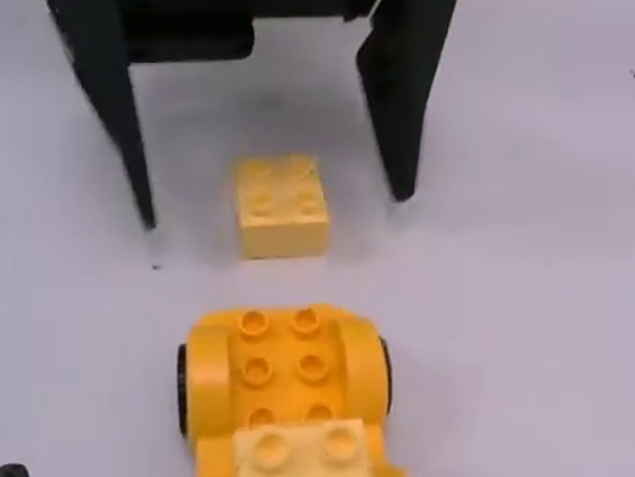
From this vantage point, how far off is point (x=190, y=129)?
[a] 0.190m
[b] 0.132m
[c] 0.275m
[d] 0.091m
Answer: c
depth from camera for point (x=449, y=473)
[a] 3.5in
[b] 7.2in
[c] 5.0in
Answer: b
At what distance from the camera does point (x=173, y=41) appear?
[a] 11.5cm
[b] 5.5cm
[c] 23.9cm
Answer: c
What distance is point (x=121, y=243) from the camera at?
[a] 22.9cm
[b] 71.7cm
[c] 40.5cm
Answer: a
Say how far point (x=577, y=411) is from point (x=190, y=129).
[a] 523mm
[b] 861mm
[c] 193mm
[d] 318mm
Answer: c
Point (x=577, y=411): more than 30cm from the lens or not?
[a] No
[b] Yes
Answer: a
